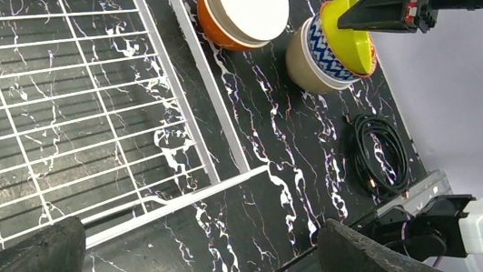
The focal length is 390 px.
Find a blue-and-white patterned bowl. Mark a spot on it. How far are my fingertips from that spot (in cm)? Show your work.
Where the fingertips would meet: pixel (199, 222), depth ≈ 14.9 cm
Blue-and-white patterned bowl: pixel (327, 62), depth ≈ 53.0 cm
Ahead = object depth - fingertip depth = 53.0 - 14.9 = 38.1 cm
Right of the fingertips ≈ 16.6 cm
Down from the fingertips ≈ -17.0 cm
Straight-line distance = √(ahead² + right² + down²) = √(38.1² + 16.6² + (-17.0)²) = 44.9 cm
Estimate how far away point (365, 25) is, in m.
0.461
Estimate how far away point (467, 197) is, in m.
0.521
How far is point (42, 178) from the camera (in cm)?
37.5
